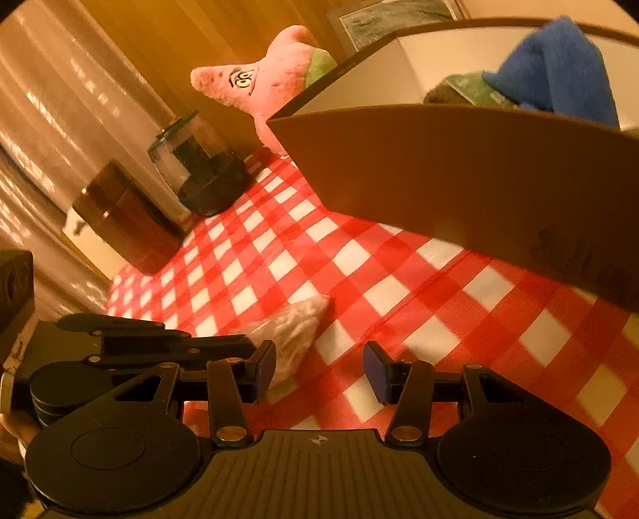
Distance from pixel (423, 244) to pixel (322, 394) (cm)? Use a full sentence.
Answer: The straight-line distance between pixel (322, 394) and pixel (423, 244) is 14 cm.
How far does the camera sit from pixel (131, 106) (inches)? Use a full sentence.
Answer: The range from the camera to pixel (131, 106) is 37 in.
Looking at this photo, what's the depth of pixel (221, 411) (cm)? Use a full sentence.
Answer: The depth of pixel (221, 411) is 7 cm.
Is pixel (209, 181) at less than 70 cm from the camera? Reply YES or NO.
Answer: YES
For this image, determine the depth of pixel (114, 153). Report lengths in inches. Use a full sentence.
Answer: Pixel (114, 153) has a depth from the camera of 41 in.
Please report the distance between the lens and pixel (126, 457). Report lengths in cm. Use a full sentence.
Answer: The distance between the lens and pixel (126, 457) is 4 cm.
